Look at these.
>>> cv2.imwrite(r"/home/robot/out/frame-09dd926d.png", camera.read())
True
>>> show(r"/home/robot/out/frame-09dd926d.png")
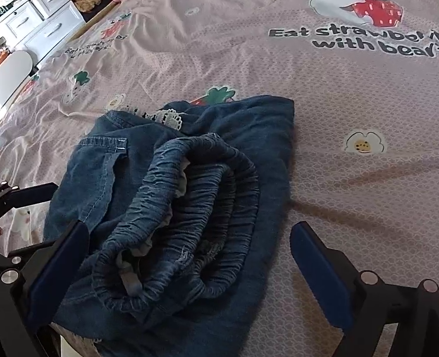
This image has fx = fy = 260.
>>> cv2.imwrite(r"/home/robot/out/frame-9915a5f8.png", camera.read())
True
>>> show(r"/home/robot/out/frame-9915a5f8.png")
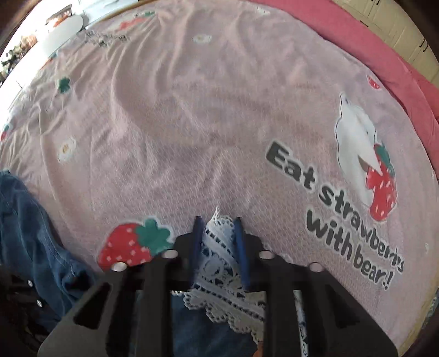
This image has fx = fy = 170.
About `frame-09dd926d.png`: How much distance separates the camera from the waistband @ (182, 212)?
about 5.3 inches
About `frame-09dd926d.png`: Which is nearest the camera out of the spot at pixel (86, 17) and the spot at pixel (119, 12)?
the spot at pixel (119, 12)
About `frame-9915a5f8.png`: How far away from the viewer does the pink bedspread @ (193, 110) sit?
about 5.9 inches
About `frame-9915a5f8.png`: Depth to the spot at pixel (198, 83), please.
about 6.4 inches
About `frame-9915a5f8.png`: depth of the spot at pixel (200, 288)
about 4.1 inches
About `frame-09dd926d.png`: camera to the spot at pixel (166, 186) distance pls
about 5.1 inches
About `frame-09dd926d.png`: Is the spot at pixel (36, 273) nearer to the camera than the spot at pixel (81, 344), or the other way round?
the spot at pixel (36, 273)
